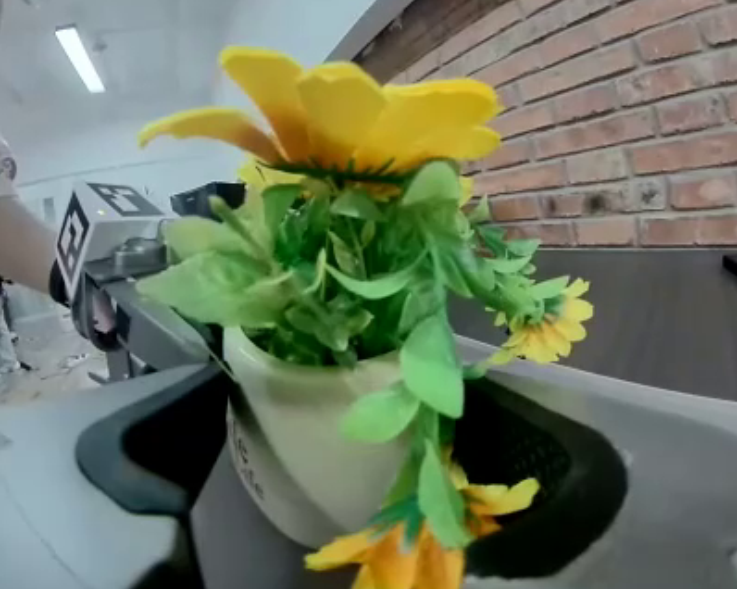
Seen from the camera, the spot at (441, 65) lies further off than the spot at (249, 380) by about 18.5 inches.
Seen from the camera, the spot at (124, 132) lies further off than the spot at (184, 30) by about 31.1 inches.
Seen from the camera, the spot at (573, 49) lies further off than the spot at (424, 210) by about 10.0 inches.
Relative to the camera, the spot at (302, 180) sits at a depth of 2.7 inches.
